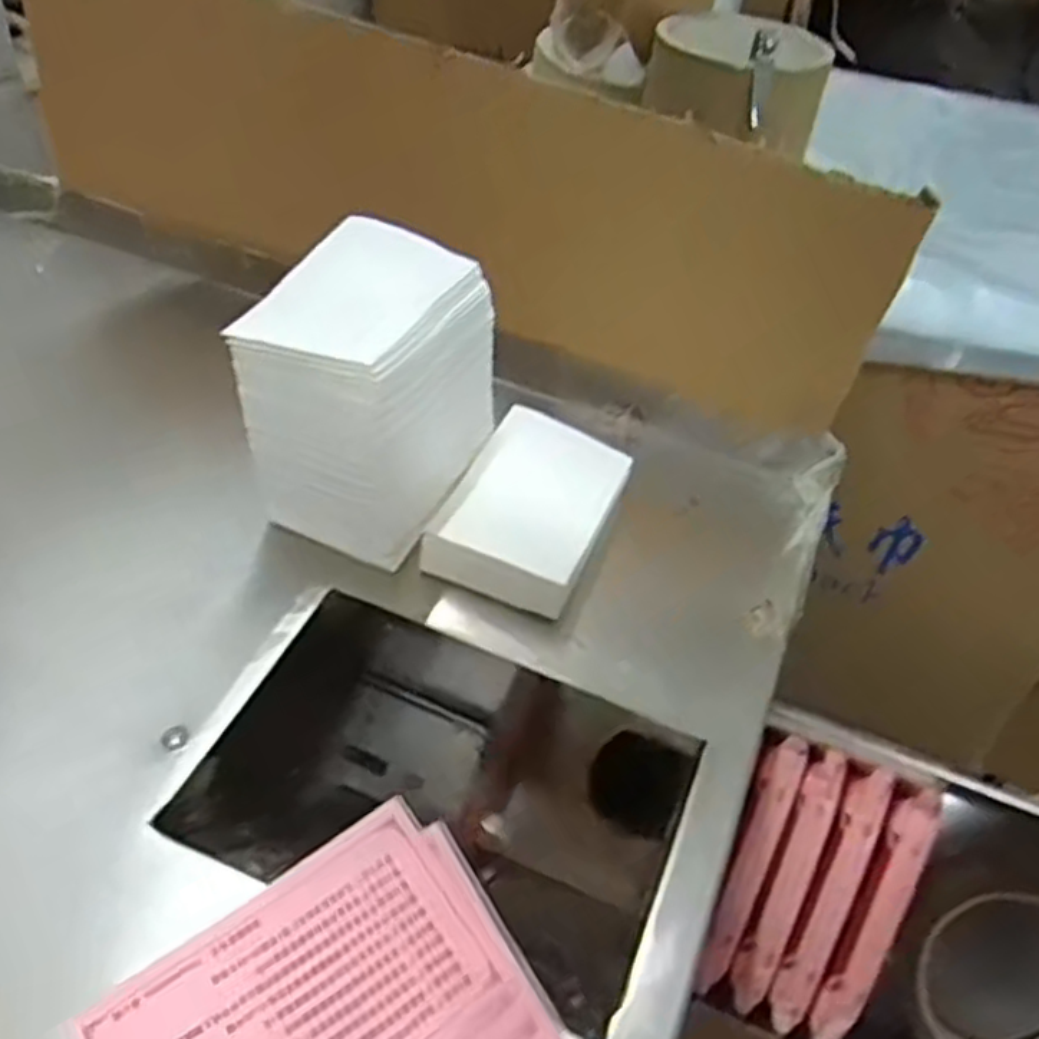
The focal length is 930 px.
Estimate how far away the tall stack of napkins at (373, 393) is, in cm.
41.8
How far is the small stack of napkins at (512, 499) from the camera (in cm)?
43.5
